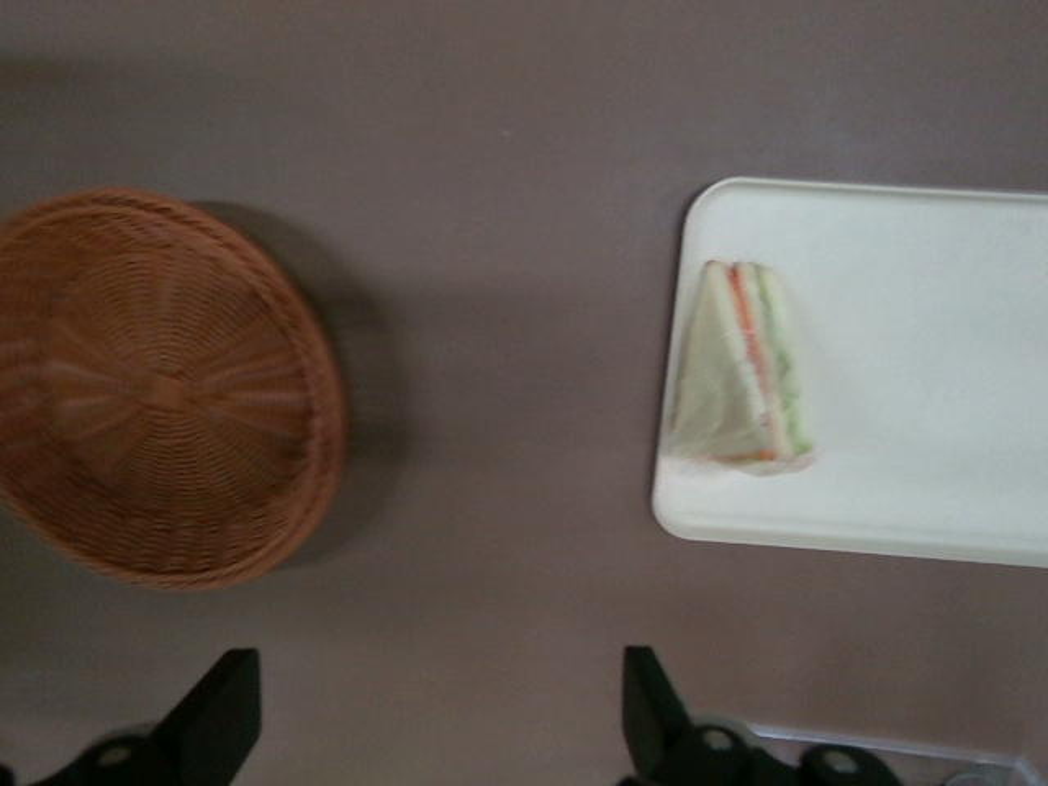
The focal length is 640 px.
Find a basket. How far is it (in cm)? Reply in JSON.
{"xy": [156, 385], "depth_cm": 48.3}
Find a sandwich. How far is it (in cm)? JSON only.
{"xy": [740, 370], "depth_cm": 41.8}
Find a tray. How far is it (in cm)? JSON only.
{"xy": [917, 493], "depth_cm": 48.1}
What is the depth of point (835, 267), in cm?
44.1
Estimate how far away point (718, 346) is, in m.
0.444
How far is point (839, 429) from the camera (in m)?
0.471
